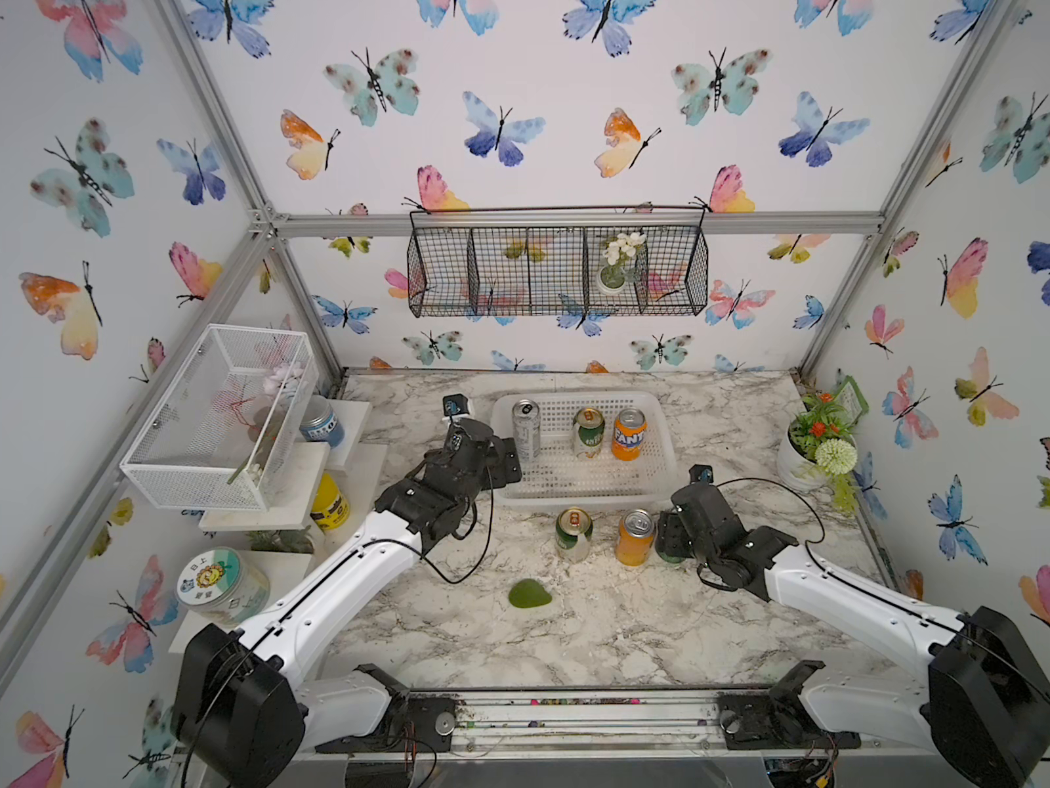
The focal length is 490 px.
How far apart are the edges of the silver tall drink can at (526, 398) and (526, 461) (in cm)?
14.1
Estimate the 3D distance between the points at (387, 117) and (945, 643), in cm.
102.0
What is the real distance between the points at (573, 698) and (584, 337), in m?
0.75
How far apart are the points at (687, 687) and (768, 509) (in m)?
0.38
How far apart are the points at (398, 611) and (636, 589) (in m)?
0.42
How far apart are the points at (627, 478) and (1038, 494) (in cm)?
61.6
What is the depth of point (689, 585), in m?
0.90
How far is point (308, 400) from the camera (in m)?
0.81
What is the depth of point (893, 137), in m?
0.86
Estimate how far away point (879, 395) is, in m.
1.01
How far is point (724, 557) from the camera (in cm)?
63.1
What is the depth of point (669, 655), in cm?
82.2
